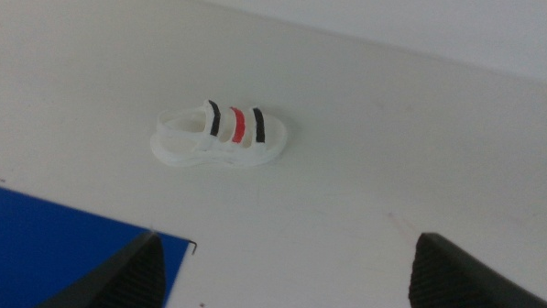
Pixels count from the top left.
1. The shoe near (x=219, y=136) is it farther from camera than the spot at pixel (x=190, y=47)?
No
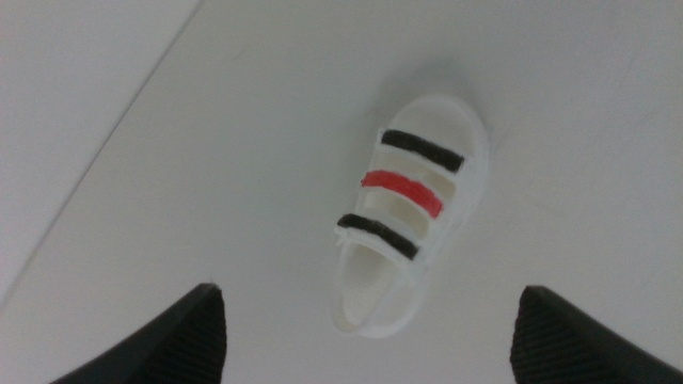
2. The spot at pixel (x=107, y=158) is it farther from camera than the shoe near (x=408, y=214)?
Yes
